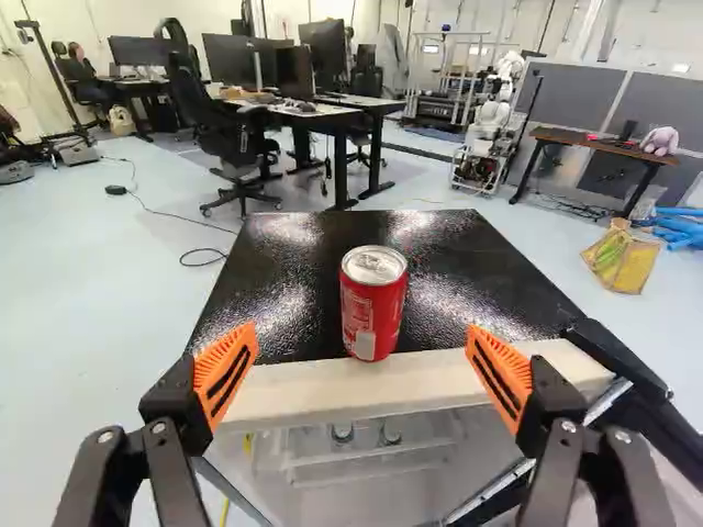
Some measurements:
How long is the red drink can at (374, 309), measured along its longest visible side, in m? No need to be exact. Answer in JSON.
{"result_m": 0.11}
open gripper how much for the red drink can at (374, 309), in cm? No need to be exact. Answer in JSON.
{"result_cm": 5}
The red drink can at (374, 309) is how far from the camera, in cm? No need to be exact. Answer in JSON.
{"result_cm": 22}
